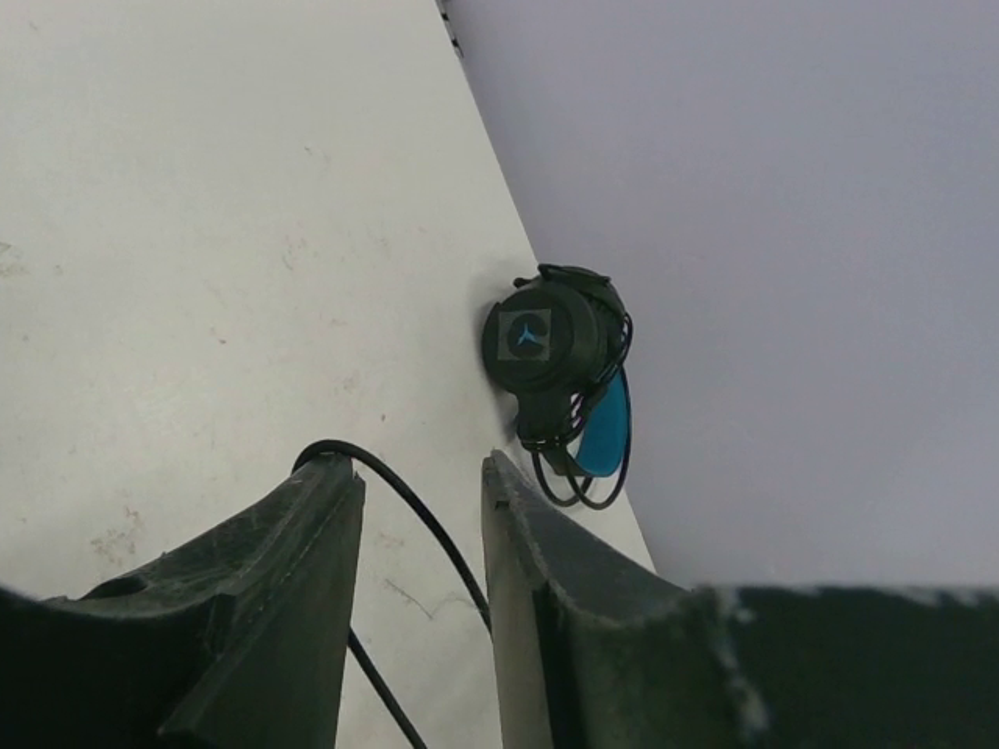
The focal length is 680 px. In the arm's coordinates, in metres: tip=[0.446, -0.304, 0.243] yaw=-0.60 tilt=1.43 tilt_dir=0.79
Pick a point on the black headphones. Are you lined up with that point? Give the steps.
Black headphones: pixel (559, 328)
Spot straight below the gripper: (15, 572)
Offset right in the picture ≈ 0.310 m
Offset up in the picture ≈ 0.225 m
Picture right, in the arm's axes = (cos(yaw), sin(yaw)) = (cos(-0.60), sin(-0.60)) = (0.825, -0.565)
Picture up, in the arm's axes = (-sin(yaw), cos(yaw)) = (0.565, 0.825)
Move = offset right × picture right + offset up × picture up = 0.310 × (0.825, -0.565) + 0.225 × (0.565, 0.825) = (0.383, 0.010) m
Target = tip + move = (0.446, -0.304) + (0.383, 0.010) = (0.829, -0.294) m
Length of the move = √(0.383² + 0.010²) = 0.383 m
Lined up (within 0.02 m)? 0.383 ≥ 0.02, so no
